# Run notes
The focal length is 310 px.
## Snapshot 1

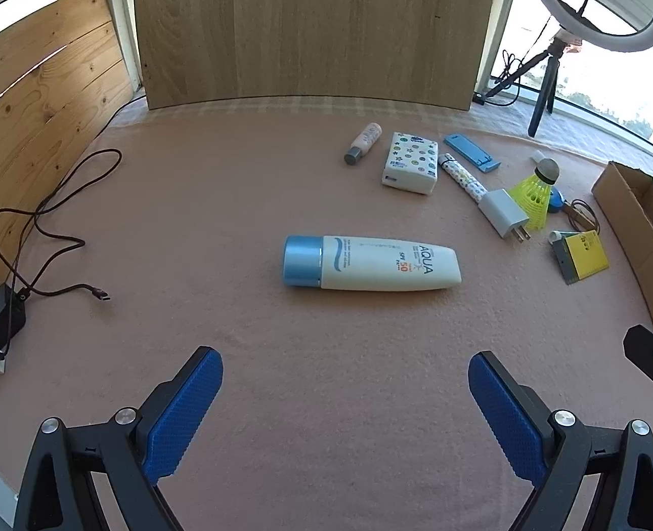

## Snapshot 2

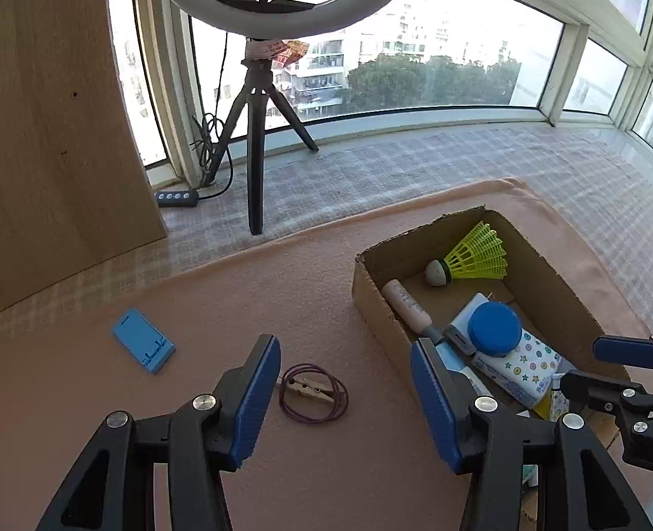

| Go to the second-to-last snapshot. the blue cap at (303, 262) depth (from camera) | 25 cm |
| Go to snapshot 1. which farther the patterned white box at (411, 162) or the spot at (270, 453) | The patterned white box at (411, 162) |
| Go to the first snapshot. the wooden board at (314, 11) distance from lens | 36 cm |
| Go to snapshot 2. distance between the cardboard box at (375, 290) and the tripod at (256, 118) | 24 cm |
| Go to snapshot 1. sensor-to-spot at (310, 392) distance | 22 cm |
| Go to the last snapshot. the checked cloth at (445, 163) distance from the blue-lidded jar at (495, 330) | 35 cm |
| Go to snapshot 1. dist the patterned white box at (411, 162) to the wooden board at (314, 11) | 30 cm |
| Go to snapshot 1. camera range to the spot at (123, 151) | 39 cm |
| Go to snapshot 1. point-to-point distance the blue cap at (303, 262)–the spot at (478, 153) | 31 cm |
